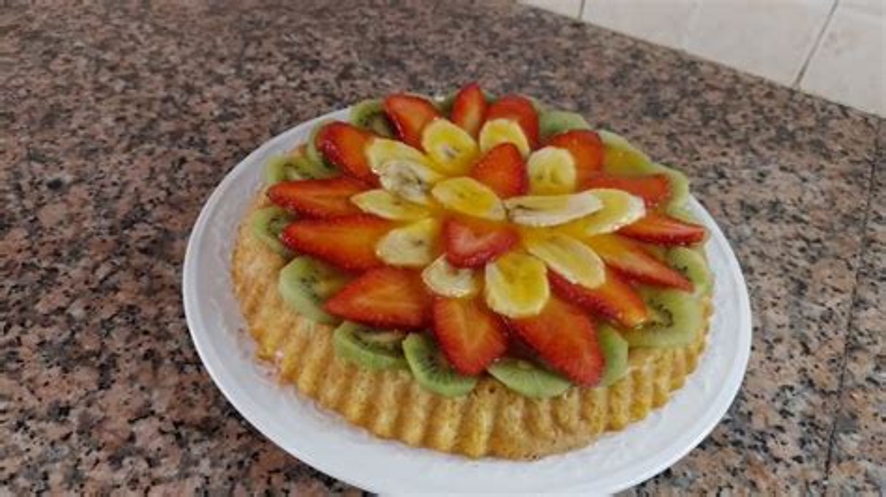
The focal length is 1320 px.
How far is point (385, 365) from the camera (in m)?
0.688
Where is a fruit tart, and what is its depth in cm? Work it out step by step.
Pixel: (475, 275)
Endpoints: (236, 245), (707, 305)
Apparent size = √((707 − 236)² + (305 − 245)²) = 475 px
Physical size ≈ 26.1 cm
Depth = focal length × physical size ÷ apparent size = 1320 × 26.1 ÷ 475 = 72.5 cm
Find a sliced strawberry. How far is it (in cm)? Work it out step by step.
Pixel: (636, 262)
Endpoints: (589, 240), (690, 288)
Apparent size = √((690 − 589)² + (288 − 240)²) = 112 px
Physical size ≈ 6.3 cm
Depth = focal length × physical size ÷ apparent size = 1320 × 6.3 ÷ 112 = 74.2 cm
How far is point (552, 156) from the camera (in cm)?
79.4
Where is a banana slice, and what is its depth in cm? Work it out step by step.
Pixel: (550, 208)
Endpoints: (509, 212), (600, 204)
Apparent size = √((600 − 509)² + (212 − 204)²) = 91 px
Physical size ≈ 5.2 cm
Depth = focal length × physical size ÷ apparent size = 1320 × 5.2 ÷ 91 = 75.4 cm
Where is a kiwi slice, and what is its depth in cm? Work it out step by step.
Pixel: (528, 378)
Endpoints: (490, 367), (567, 389)
Apparent size = √((567 − 490)² + (389 − 367)²) = 80 px
Physical size ≈ 4.2 cm
Depth = focal length × physical size ÷ apparent size = 1320 × 4.2 ÷ 80 = 69.3 cm
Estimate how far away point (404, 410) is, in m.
0.700
